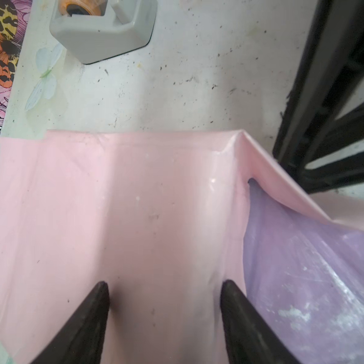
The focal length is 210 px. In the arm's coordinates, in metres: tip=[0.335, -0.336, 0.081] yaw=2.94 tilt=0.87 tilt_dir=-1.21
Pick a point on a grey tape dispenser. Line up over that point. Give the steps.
Grey tape dispenser: pixel (101, 28)
Where the gripper would land: (164, 295)
Error right in the image ≈ -0.091 m
Error up in the image ≈ 0.216 m
Image right, in the arm's axes = (cos(yaw), sin(yaw)) = (cos(2.94), sin(2.94)) = (-0.980, 0.200)
Image up, in the arm's axes = (-sin(yaw), cos(yaw)) = (-0.200, -0.980)
Move = error right × image right + error up × image up = -0.091 × (-0.980, 0.200) + 0.216 × (-0.200, -0.980) = (0.046, -0.230) m
Goal = tip + move = (0.335, -0.336) + (0.046, -0.230) = (0.381, -0.566) m
Distance to move = √(0.046² + (-0.230)²) = 0.235 m
Lined up already (within 0.02 m)? 0.235 ≥ 0.02, so no
